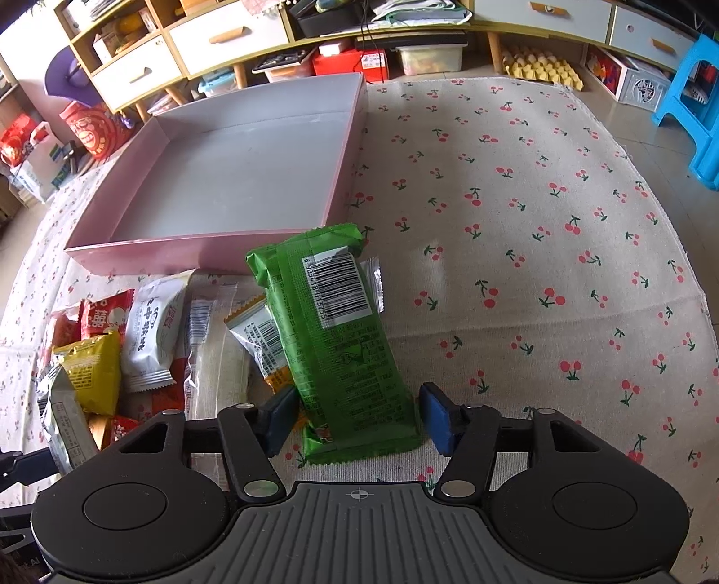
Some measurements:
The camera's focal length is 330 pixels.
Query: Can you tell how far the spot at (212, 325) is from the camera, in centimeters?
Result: 18.3 centimeters.
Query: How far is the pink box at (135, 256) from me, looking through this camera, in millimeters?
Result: 206 millimeters.
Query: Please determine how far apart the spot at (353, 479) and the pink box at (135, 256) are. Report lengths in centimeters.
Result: 21.2 centimeters.
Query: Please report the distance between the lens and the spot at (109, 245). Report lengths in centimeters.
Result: 19.3 centimeters.
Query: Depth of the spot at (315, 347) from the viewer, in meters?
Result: 0.133 meters.
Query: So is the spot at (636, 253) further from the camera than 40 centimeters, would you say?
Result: No.
